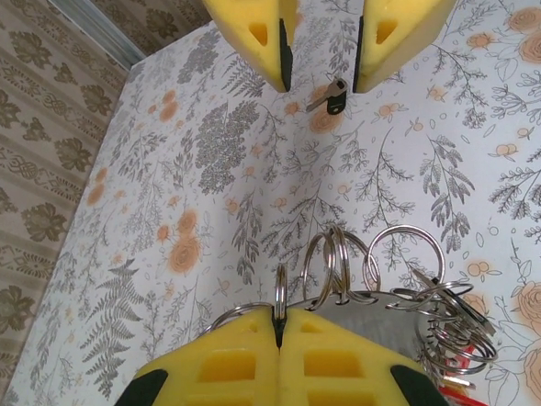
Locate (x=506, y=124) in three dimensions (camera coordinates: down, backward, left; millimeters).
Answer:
(-63, -285, -191)

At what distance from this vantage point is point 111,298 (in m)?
0.440

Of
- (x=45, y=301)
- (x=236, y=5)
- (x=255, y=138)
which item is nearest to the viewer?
(x=236, y=5)

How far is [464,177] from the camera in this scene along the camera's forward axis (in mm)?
283

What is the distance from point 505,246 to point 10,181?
654 millimetres

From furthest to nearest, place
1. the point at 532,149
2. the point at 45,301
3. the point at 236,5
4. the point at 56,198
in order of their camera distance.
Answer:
the point at 56,198 > the point at 45,301 > the point at 532,149 > the point at 236,5

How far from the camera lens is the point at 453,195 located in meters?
0.281

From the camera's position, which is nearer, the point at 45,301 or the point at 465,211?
the point at 465,211

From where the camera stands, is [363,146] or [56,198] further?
[56,198]

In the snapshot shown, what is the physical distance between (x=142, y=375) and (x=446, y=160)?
0.297m

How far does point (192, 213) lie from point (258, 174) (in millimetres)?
97

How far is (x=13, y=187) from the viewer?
1.829ft

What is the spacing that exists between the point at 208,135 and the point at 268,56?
409 millimetres

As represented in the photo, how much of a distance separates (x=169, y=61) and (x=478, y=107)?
0.567 meters

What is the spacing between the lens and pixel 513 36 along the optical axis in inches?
12.50

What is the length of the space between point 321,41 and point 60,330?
0.508 metres

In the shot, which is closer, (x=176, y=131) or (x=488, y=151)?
(x=488, y=151)

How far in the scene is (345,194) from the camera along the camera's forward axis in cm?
33.4

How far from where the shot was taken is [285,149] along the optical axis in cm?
40.4

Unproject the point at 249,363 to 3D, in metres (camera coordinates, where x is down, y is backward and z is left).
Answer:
(0.032, -0.072, 0.004)

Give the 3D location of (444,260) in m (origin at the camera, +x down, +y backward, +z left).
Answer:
(0.042, -0.260, -0.127)

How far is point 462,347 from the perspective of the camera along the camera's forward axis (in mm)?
213

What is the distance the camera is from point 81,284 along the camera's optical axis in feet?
1.605
